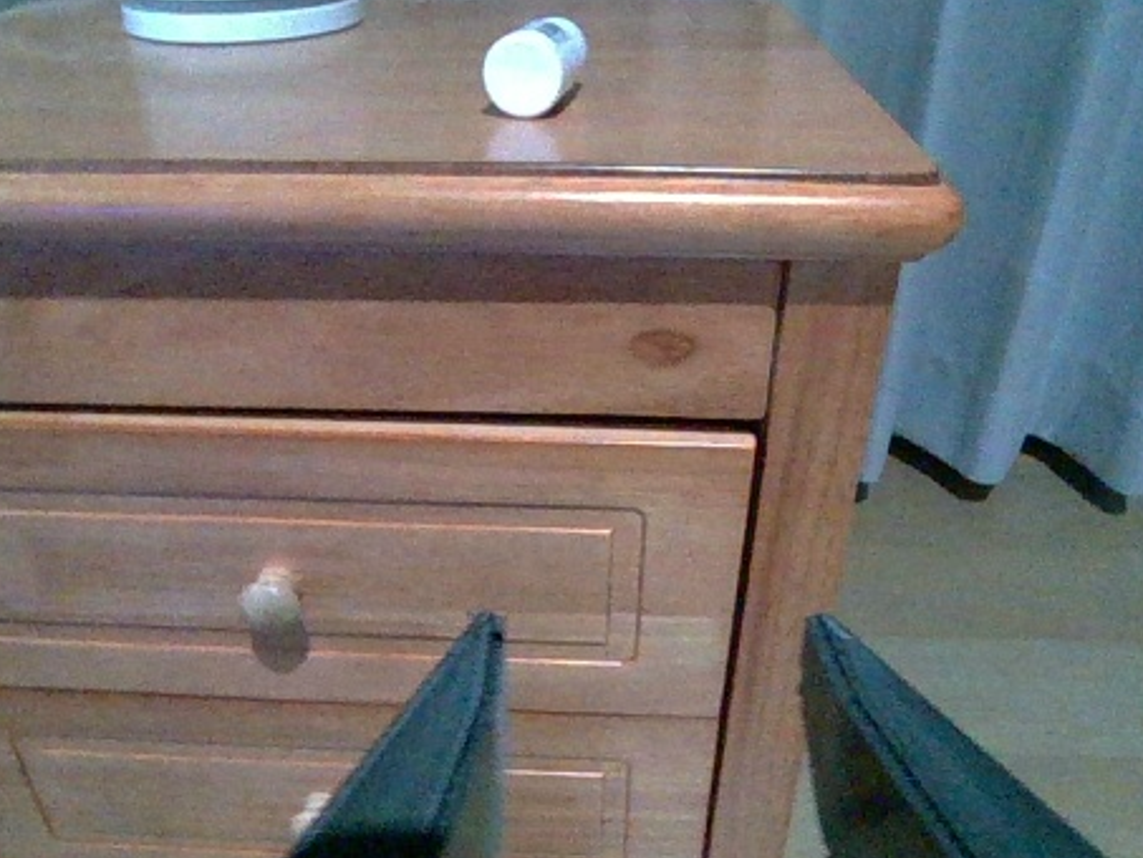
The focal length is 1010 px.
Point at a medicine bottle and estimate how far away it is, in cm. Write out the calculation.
Location: (538, 61)
Opposite edges: (517, 28), (556, 107)
Span in the image = sqrt((556 - 517)^2 + (107 - 28)^2) = 88 px
Actual span ≈ 3.0 cm
Depth = focal length * actual span / span in the image = 1010 * 3.0 / 88 = 34.4 cm
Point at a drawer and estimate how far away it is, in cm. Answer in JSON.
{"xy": [61, 566], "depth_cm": 41.3}
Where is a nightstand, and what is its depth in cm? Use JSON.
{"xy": [844, 465], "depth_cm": 37.1}
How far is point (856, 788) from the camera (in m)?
0.084
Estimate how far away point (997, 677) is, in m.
0.819
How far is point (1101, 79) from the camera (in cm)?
78.9
